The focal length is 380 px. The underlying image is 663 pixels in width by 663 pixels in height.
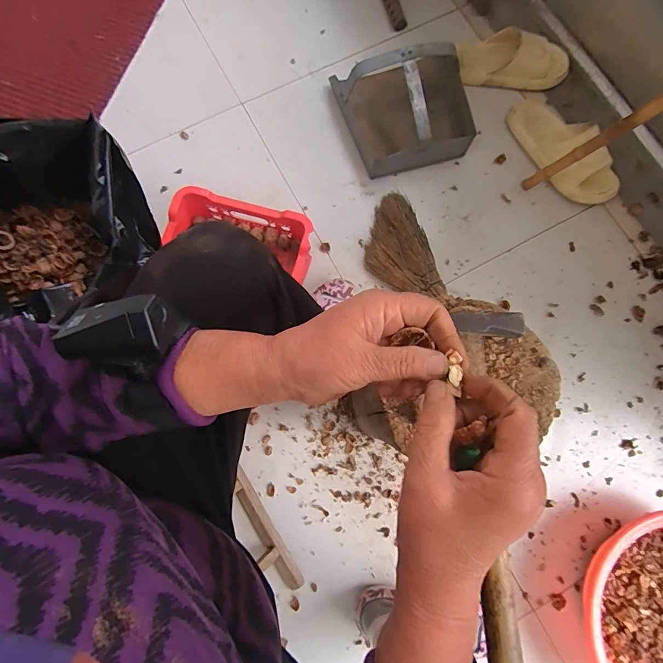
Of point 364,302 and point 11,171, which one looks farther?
point 11,171

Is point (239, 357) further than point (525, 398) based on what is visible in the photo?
No

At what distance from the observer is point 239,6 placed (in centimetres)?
89.6

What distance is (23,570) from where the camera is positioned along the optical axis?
165mm

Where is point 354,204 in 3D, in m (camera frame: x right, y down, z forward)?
(0.052, -0.283, 0.836)

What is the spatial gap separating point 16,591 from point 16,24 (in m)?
1.265

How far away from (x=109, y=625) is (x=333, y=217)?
76.7cm

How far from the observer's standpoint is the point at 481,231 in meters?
0.824

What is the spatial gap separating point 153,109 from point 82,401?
2.853ft

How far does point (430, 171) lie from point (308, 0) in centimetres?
55.1

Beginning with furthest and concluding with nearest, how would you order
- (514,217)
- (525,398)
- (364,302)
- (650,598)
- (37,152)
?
(514,217) > (650,598) > (37,152) > (525,398) > (364,302)

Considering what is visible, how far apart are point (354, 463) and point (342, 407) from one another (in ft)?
0.357

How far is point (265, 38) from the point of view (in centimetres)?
89.1

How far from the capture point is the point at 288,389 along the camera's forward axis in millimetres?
248

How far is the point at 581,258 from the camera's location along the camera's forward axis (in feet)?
2.687

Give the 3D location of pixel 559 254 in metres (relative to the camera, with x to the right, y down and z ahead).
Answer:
(0.498, -0.168, 0.820)

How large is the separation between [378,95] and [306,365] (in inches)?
34.82

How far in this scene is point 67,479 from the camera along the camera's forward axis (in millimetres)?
208

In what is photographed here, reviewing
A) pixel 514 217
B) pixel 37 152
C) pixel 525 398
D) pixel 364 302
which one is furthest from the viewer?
pixel 514 217

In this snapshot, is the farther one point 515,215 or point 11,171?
point 515,215

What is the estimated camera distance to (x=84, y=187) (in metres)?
0.624

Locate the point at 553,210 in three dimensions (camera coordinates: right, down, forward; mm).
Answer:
(500, -273, 847)

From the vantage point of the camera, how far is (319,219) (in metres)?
0.830
